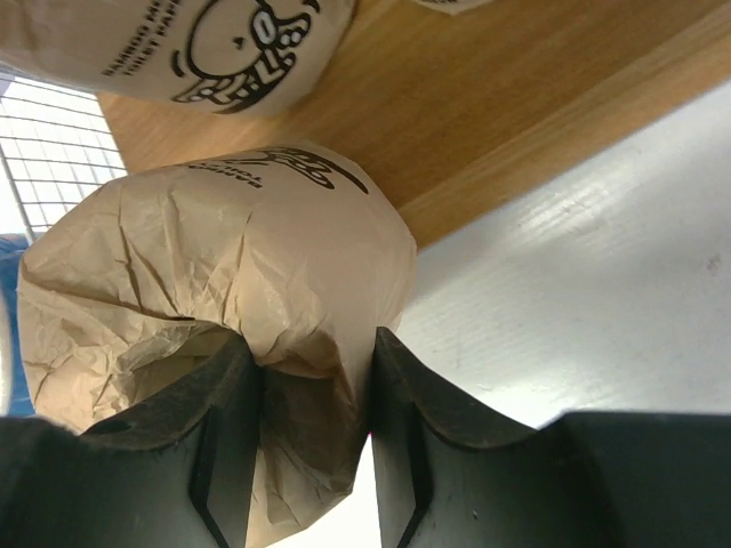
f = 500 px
Point (375, 153) has a depth from the camera of 21.6 centimeters.
The z-distance from the camera to point (183, 152) is 26.7 centimeters.
Between point (418, 434) and point (345, 403), the one closer to the camera is point (418, 434).
Comparing how far point (5, 244) and point (244, 279) are from the camera, the nearer is point (244, 279).
The image puts point (106, 232) at a depth of 11.8 centimeters.
The segment joining point (418, 434) and point (5, 244) has a length of 25.8 centimeters.
The actual distance between point (106, 232) and point (244, 279) is close to 3.9 centimeters.
The distance separating point (183, 152) and point (345, 403) is roughly 20.5 centimeters.
